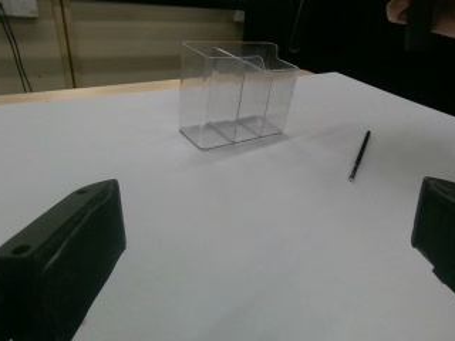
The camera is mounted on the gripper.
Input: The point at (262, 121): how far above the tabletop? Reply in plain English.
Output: It's 1.0 inches up.
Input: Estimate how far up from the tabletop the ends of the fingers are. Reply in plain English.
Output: I'd estimate 4.1 inches.
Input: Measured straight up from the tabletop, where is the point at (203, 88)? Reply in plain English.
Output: It's 2.6 inches up.
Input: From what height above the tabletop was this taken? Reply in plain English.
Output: The camera is at 6.8 inches.
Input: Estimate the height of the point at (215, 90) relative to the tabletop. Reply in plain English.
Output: Its height is 2.7 inches.
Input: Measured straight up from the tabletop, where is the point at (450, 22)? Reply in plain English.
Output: It's 6.2 inches up.
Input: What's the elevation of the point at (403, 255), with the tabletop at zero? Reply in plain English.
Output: It's 0.0 inches up.
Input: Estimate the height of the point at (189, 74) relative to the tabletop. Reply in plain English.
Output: It's 2.9 inches up.
